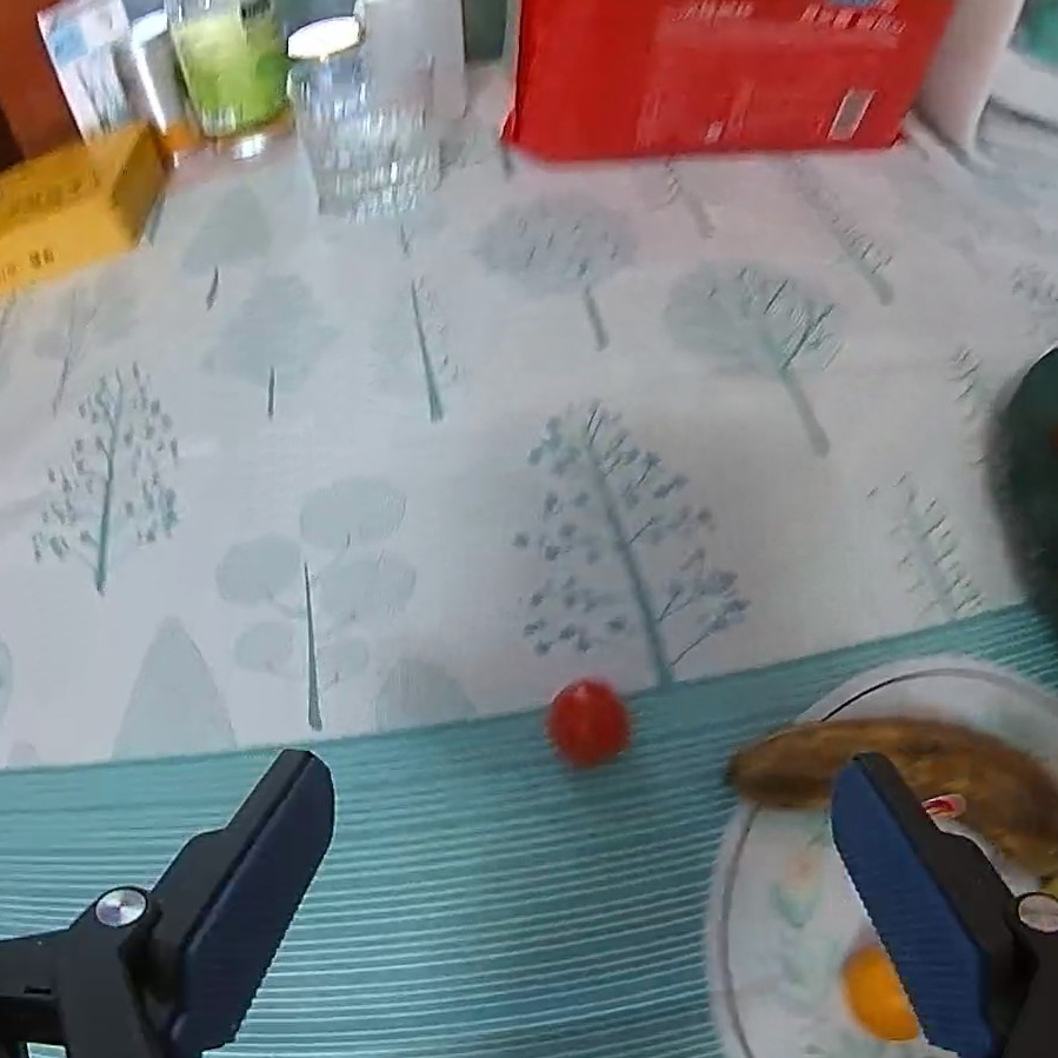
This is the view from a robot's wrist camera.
- If every pixel's x is replaced by image width minus x, does the small orange fruit @ (877,990) then sit to the left or right of the small red tomato @ (587,723)?
= left
- Moving the white plate @ (765,1055) which way, right or left, would make it more off-centre in the picture?
= right
- If a gripper meant to grasp the rightmost of the small red tomato @ (587,723) or the small orange fruit @ (877,990) in the image slipped onto the other one, which did it end up grasping?
= the small red tomato
- To get the white plate @ (765,1055) centred in the shot as soon as possible, should the camera turn left or right?
= right
